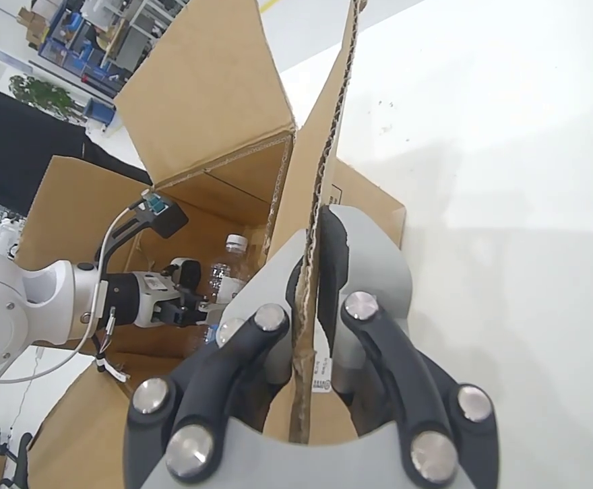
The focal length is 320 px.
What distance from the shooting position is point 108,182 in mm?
385

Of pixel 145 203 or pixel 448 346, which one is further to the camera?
pixel 145 203

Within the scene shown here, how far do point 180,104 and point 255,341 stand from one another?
1.025 ft

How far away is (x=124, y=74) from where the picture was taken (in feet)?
15.326

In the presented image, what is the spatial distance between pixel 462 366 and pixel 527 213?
13.5 cm

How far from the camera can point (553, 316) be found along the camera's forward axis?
0.213 m

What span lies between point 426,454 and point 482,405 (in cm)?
2.0

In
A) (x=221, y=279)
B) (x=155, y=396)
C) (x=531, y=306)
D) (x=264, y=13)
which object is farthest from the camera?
(x=264, y=13)

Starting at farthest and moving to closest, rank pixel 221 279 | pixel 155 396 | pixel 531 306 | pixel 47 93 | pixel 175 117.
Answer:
pixel 47 93 > pixel 221 279 > pixel 175 117 > pixel 531 306 > pixel 155 396

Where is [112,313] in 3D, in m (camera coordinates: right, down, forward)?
(-0.188, 0.070, 0.341)

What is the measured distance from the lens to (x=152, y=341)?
0.442m

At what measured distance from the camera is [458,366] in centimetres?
25.4

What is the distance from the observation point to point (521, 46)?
0.897 ft

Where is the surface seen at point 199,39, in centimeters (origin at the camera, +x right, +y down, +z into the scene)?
(-8.6, -17.9, 27.5)

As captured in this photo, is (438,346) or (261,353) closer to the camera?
(261,353)

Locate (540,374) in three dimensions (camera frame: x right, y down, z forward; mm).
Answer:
(171, 92, 211)

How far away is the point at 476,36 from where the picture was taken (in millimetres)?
313

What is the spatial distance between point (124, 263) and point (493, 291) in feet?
1.325

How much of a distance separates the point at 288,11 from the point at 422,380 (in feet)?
8.883

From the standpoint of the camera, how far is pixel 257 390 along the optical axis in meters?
0.082

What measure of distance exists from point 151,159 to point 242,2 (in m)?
0.228

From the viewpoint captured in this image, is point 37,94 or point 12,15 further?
point 37,94

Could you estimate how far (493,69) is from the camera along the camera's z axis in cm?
29.0
